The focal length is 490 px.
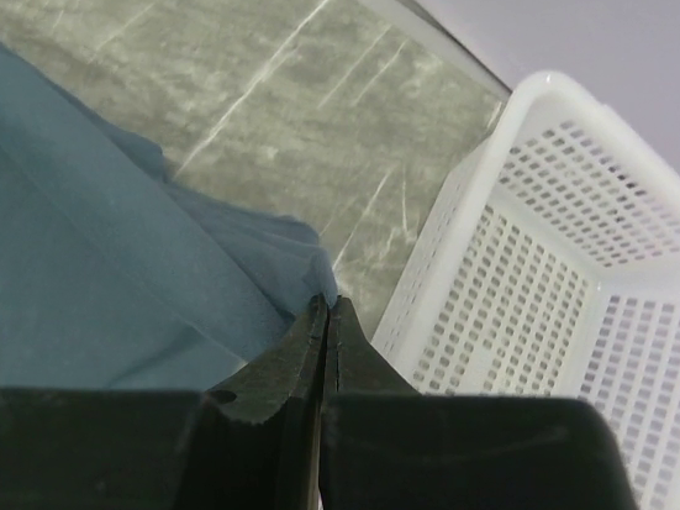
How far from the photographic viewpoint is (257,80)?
315 mm

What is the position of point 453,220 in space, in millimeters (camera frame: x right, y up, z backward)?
(59, 18, -253)

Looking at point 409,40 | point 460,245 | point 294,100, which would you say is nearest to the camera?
point 460,245

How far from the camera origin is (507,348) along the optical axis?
390mm

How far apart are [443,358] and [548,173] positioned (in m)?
0.16

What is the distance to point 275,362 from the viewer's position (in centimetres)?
9.4

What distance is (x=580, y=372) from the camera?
41.5cm

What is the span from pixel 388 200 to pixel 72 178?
0.664 feet

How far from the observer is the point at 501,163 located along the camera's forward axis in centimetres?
26.4

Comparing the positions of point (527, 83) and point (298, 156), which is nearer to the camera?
point (527, 83)

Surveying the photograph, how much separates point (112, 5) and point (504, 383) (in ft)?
1.24

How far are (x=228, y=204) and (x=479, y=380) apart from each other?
0.23 metres

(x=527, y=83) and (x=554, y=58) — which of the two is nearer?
(x=527, y=83)

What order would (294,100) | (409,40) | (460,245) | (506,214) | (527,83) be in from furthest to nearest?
(506,214) → (409,40) → (294,100) → (527,83) → (460,245)

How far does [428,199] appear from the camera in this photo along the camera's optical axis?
1.213 feet

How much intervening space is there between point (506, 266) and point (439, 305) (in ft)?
0.56

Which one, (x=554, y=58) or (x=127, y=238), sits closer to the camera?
(x=127, y=238)

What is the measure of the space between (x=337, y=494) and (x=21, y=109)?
28.1 centimetres

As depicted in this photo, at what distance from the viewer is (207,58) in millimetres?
302

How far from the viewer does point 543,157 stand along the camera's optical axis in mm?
338

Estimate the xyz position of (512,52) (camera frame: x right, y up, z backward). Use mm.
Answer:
(140, 164, -387)

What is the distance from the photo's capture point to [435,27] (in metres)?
0.38

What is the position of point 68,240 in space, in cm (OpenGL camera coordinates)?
(-14.8, 0.8, -26.5)
